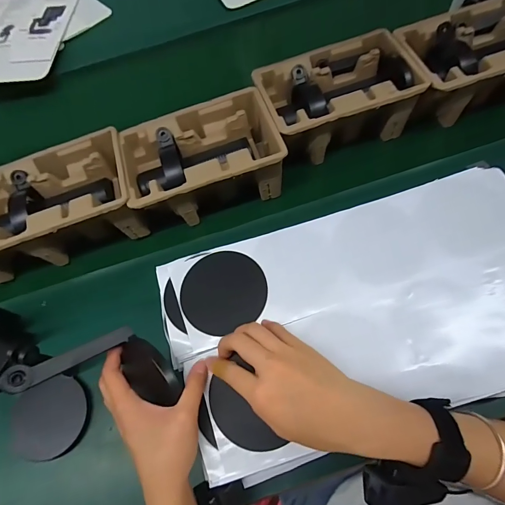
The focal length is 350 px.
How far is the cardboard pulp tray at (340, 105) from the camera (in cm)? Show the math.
Edges: (273, 121), (422, 71)
Physical span ≈ 24.7 cm
Span in the image = √((422 - 273)² + (121 - 71)²) = 157 px
Depth = focal length × physical span / span in the image = 350 × 24.7 / 157 = 55.1 cm
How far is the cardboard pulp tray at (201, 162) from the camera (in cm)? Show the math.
Edges: (126, 202), (287, 147)
Physical span ≈ 25.9 cm
Span in the image = √((287 - 126)² + (202 - 147)²) = 170 px
Depth = focal length × physical span / span in the image = 350 × 25.9 / 170 = 53.3 cm
